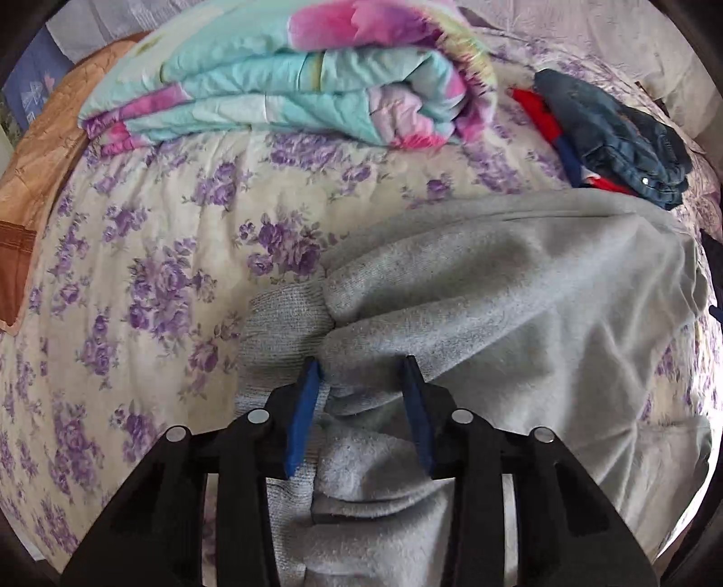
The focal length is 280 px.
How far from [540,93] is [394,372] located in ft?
1.33

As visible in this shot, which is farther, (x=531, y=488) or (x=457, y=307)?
(x=457, y=307)

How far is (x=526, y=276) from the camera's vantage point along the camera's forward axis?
0.11 meters

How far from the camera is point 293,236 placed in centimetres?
16.2

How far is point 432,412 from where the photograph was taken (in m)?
0.08

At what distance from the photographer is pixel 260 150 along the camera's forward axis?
0.19 metres

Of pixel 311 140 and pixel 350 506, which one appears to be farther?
pixel 311 140

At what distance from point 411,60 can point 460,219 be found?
12.4 cm

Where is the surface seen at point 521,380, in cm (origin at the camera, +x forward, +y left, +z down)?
(12.9, -8.9, 4.6)

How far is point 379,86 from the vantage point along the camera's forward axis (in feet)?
0.53

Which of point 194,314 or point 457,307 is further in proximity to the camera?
point 194,314

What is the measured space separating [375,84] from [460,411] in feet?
0.68

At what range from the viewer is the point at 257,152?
0.609ft

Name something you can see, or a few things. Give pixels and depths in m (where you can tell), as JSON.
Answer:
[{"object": "ribbed cuff", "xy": [285, 325], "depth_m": 0.113}, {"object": "brown pillow", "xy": [41, 154]}, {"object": "red garment", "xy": [536, 113], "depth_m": 0.248}]

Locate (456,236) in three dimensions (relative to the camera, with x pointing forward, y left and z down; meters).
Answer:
(0.120, -0.045, -0.028)

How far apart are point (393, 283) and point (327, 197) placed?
0.290 feet

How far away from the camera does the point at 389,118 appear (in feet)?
0.57

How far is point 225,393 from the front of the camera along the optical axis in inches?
5.11
